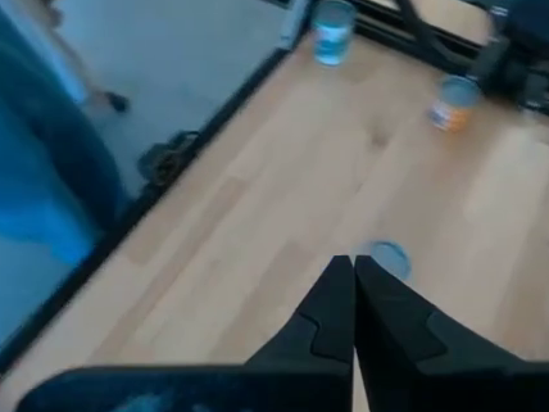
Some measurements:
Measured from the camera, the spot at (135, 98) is 182.5cm away.
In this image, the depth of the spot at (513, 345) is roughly 49.2cm.
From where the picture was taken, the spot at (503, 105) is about 66.7cm away.
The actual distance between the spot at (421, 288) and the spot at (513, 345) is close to 13.1cm.
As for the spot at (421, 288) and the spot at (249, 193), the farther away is the spot at (249, 193).
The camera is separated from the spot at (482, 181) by 60.2cm.
